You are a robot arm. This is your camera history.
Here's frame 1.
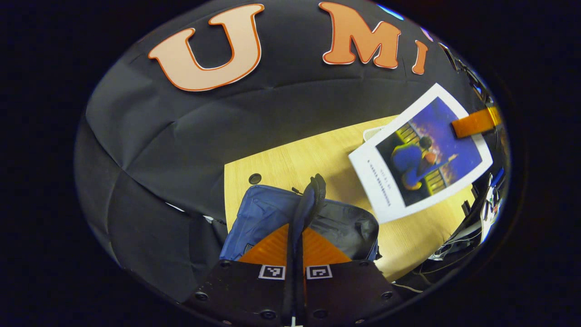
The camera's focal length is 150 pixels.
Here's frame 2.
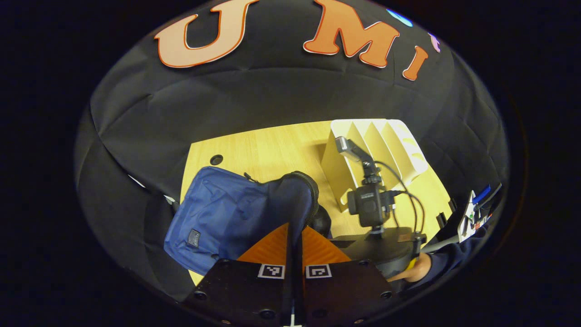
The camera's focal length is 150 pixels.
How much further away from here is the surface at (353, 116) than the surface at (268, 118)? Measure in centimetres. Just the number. 10.5
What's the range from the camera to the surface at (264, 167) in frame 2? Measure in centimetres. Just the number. 52.8
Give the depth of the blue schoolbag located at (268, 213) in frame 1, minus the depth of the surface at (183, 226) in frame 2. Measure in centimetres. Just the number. 11.9
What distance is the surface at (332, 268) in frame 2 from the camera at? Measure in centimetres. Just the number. 6.2
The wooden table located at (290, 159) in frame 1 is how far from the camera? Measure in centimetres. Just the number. 63.6
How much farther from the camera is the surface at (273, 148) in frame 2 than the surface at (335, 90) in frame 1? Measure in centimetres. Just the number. 12.4
